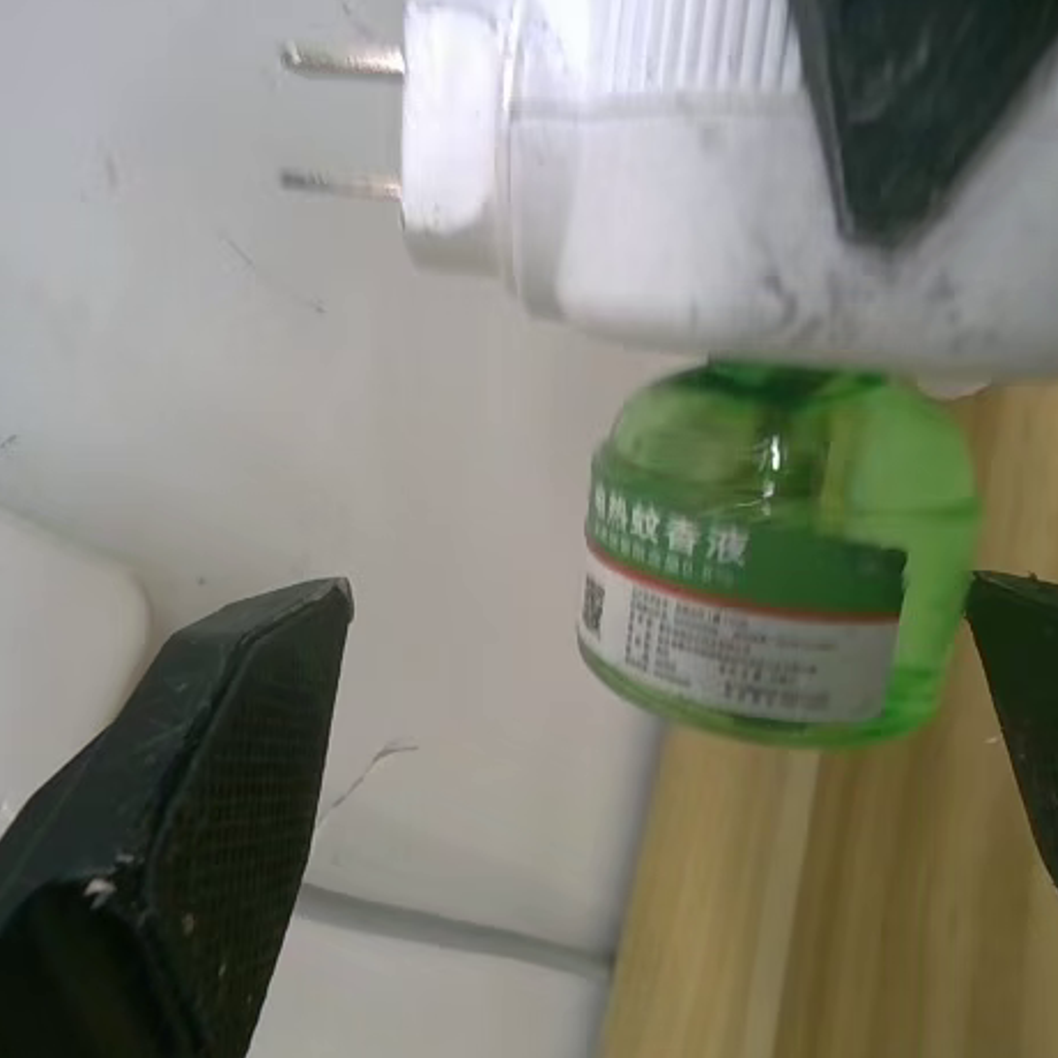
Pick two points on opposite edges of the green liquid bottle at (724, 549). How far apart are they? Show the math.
Physical size ≈ 4.0 cm
Opposite edges: (586, 537), (969, 572)
Apparent size = √((969 − 586)² + (572 − 537)²) = 385 px
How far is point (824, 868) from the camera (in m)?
0.253
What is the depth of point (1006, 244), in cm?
6.2
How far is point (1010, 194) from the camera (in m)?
0.061
